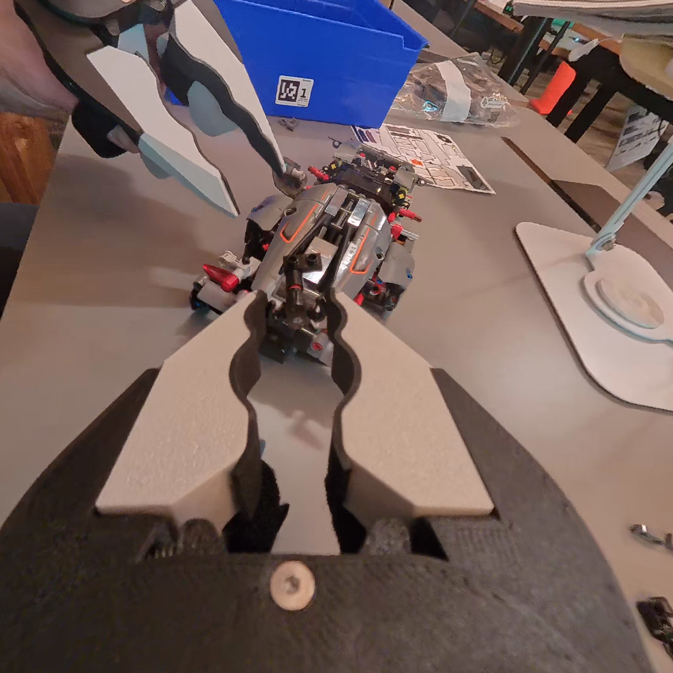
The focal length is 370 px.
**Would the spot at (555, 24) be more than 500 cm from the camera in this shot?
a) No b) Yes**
a) No

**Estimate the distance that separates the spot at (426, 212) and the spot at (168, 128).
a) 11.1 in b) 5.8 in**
a) 11.1 in

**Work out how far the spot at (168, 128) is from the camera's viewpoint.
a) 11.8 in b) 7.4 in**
b) 7.4 in

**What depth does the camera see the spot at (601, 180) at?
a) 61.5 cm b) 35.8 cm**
a) 61.5 cm

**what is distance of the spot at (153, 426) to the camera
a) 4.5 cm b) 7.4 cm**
b) 7.4 cm

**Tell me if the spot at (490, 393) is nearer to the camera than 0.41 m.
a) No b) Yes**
b) Yes

